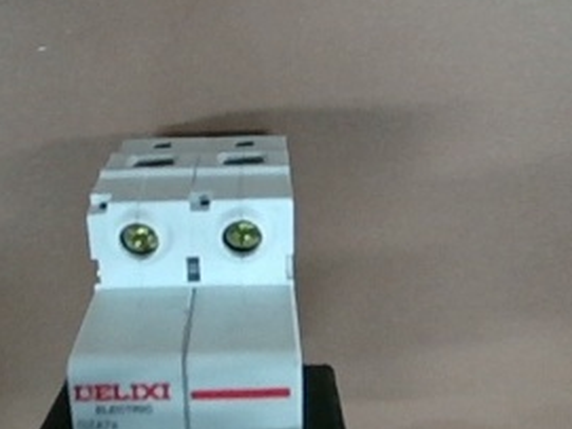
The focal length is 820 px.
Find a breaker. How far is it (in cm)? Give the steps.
Location: (186, 360)
Endpoints: (71, 362), (298, 349)
Size in pixels = √((298 - 71)² + (362 - 349)²) = 227 px
Actual size ≈ 3.6 cm
Depth = focal length · actual size / size in pixels = 820 · 3.6 / 227 = 13.0 cm
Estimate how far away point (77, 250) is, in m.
0.200
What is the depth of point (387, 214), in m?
0.194
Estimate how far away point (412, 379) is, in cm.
20.8
